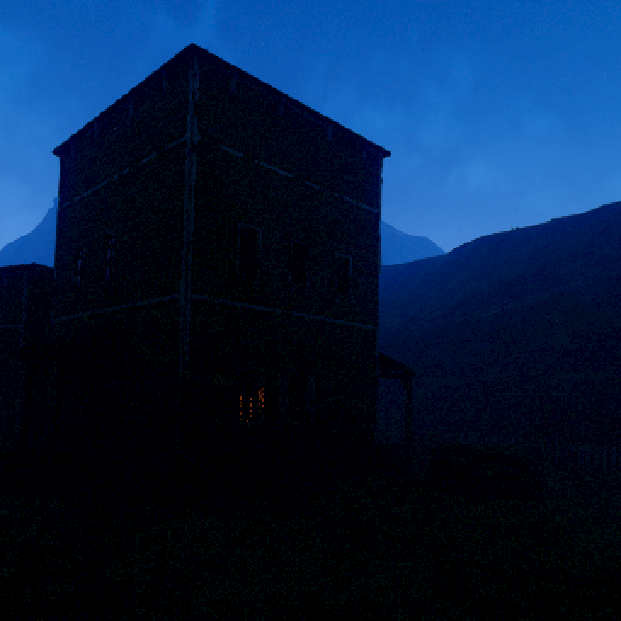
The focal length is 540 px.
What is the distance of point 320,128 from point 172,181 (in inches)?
223

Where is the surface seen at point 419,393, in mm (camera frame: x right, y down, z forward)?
(6312, 4948, 32786)

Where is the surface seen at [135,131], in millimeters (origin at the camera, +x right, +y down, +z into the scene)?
(-5053, -5122, 15647)

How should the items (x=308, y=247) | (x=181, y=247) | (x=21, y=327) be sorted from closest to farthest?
(x=181, y=247) < (x=308, y=247) < (x=21, y=327)

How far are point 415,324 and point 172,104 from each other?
3741 cm

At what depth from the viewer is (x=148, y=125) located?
15.1 metres

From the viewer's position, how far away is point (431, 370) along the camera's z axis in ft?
124

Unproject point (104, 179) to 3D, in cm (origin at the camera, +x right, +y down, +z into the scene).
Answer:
(-640, -407, 1666)

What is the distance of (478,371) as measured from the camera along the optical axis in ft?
117

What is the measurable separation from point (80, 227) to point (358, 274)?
926 cm

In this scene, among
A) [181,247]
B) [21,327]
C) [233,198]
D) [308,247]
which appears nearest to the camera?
[181,247]

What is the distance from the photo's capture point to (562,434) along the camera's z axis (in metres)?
23.2

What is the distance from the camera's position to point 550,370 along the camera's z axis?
30108 millimetres

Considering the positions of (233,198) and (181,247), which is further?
(233,198)

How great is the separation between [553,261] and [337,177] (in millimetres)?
35492

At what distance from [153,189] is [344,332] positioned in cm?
724

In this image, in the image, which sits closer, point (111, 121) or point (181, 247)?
point (181, 247)

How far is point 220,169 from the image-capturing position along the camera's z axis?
14.3 meters

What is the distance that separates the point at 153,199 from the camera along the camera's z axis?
47.7ft

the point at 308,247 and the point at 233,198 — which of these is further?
the point at 308,247

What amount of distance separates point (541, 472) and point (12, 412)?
19422mm

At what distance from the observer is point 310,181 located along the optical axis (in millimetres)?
16948

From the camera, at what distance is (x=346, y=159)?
60.2ft
